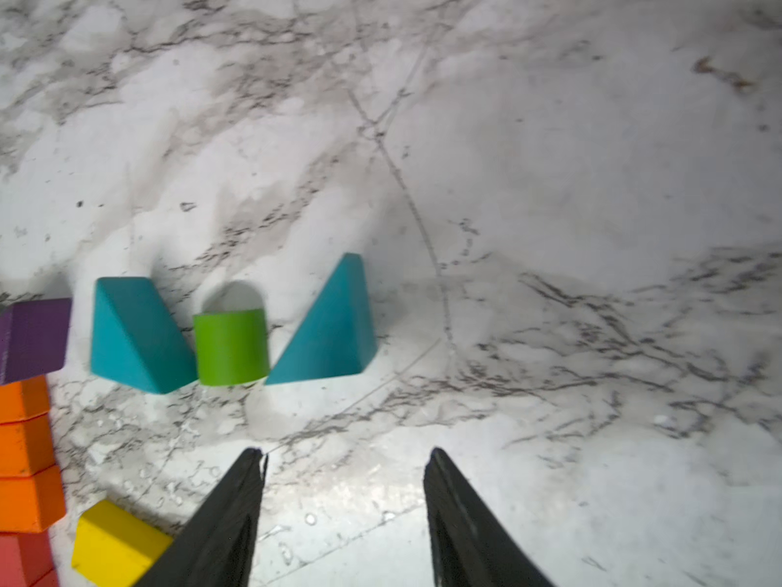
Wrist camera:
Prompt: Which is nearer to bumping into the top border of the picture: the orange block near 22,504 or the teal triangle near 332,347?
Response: the teal triangle

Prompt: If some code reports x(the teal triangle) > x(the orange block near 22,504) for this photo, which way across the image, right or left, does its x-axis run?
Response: right

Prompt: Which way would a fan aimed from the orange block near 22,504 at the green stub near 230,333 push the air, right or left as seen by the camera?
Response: right

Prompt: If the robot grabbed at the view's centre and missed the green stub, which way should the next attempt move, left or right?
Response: left

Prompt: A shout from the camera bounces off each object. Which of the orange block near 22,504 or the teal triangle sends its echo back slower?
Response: the orange block

